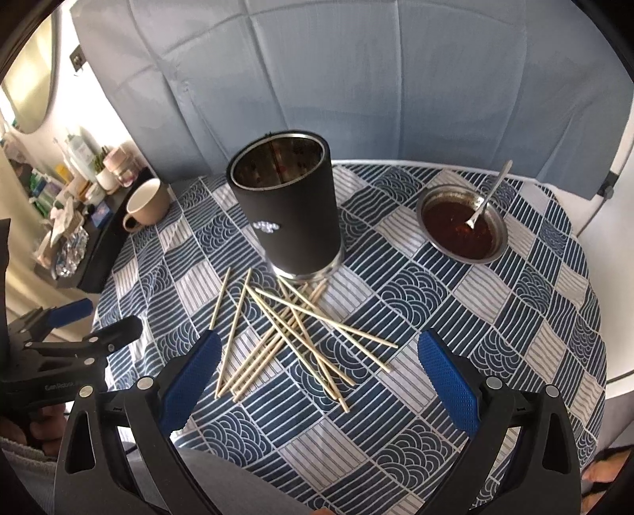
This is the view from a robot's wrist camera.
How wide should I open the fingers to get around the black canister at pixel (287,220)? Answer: about 98 millimeters
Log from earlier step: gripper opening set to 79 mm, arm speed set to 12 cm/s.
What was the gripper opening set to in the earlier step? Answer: The gripper opening was set to 79 mm.
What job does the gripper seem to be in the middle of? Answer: It seems to be gathering the loose sticks on the table, probably to put them in the black cup.
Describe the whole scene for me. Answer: A round table with a blue and white patterned cloth holds a black cup, a pile of thin pale sticks and a metal bowl of dark liquid with a spoon in it. Black gripper jaws with blue pads reach in from the bottom, and a grey-blue sheet hangs behind the table. On the left, a dark surface holds a mug and assorted bottles.
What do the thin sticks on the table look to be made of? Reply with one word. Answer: Wood
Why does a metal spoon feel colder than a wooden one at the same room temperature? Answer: Metal conducts heat away from your hand faster than wood does, so it feels colder.
